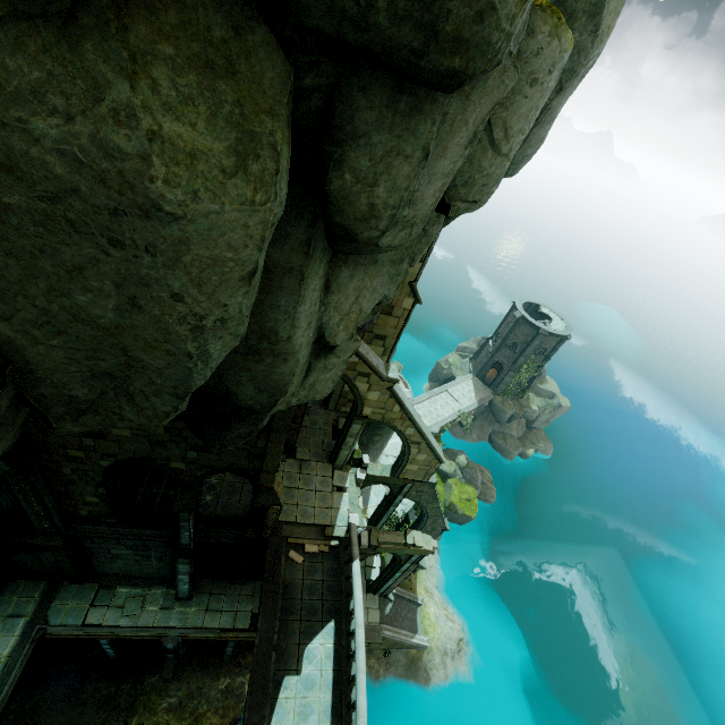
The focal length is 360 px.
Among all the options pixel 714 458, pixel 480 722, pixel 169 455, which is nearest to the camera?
pixel 169 455

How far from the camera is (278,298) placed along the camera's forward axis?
5508 millimetres

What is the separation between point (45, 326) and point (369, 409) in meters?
14.4

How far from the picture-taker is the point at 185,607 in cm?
1964

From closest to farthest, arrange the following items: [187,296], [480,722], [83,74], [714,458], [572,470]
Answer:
[83,74] → [187,296] → [480,722] → [572,470] → [714,458]

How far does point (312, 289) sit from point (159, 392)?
2644mm

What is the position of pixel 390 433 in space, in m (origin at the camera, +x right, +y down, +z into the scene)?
(2.08, 5.31, 27.20)

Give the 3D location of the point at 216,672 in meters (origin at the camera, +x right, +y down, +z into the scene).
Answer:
(-8.89, 18.92, 22.14)

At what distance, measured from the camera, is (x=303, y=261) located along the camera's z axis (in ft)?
17.1

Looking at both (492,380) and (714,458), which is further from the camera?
(714,458)

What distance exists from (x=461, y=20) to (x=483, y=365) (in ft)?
146

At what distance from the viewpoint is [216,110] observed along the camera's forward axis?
2846 millimetres

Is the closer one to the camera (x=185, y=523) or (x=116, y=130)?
(x=116, y=130)

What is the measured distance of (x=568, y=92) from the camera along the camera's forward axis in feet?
22.4

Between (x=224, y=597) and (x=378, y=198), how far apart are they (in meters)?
23.7

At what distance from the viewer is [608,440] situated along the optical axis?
65875 millimetres

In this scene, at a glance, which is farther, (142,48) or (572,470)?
(572,470)

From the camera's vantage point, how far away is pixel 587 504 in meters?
52.2

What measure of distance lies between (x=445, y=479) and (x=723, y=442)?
68.3m

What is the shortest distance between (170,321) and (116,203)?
1.29 meters

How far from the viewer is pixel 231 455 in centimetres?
1290

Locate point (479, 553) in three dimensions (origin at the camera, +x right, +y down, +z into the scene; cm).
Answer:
(1149, 1871, 3553)

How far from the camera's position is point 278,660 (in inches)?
539
